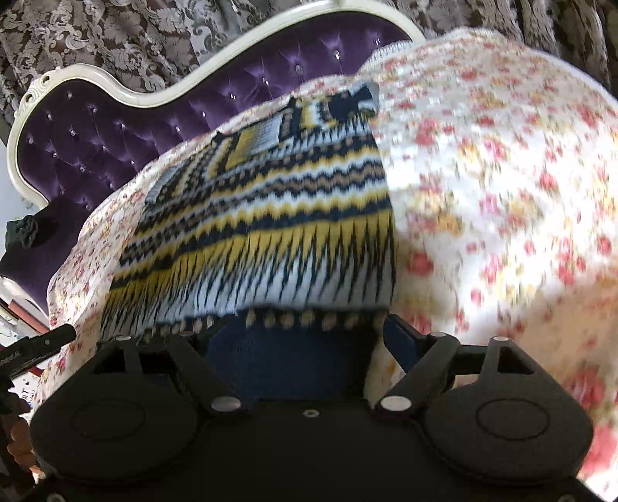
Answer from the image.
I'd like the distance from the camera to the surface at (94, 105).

I'd say 57.6cm.

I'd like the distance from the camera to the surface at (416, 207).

I'd say 23.5cm.

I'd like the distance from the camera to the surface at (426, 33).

I'd say 50.6cm.

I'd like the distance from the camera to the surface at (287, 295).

I'd say 20.1cm.

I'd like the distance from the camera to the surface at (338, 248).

I'd say 21.9cm.

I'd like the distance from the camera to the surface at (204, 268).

I'd say 25.6cm.

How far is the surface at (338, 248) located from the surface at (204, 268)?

They're about 12.7cm apart.

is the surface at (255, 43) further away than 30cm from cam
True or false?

true

